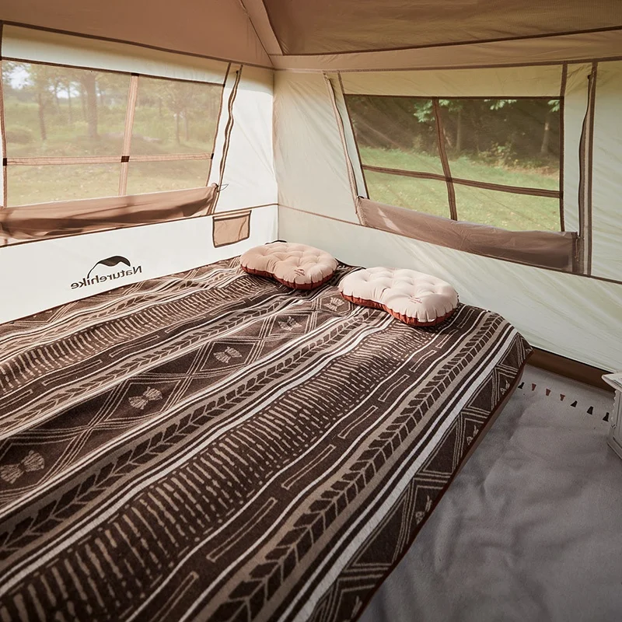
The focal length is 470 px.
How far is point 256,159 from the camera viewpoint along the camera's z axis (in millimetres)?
3197

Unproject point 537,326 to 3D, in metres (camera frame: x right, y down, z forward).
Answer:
(1.18, 0.08, 2.46)

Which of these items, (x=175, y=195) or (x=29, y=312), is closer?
(x=29, y=312)

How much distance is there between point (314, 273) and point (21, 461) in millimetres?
1677

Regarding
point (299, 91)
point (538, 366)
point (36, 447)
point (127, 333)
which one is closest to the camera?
point (36, 447)

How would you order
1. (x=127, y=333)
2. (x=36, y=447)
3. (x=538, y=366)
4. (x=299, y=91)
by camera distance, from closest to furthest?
(x=36, y=447)
(x=127, y=333)
(x=538, y=366)
(x=299, y=91)

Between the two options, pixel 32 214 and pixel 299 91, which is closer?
pixel 32 214

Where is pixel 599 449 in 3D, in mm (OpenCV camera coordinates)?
(1185, 571, 1937)

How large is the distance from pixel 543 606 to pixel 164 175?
257 cm

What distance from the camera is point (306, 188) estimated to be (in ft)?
10.5

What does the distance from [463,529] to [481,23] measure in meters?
1.94

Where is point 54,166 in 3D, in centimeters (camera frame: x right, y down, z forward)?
(-121, -68, 221)

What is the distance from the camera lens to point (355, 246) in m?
3.07

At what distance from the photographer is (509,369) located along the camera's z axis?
2.10 meters

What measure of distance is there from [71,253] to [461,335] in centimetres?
198

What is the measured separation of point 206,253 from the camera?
3098mm

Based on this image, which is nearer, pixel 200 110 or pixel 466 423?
pixel 466 423

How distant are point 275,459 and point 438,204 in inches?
69.9

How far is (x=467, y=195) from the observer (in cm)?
247

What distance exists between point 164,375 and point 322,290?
1.15 m

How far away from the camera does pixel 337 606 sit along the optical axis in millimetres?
1117

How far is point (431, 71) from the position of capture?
7.67 ft

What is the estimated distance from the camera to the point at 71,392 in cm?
166
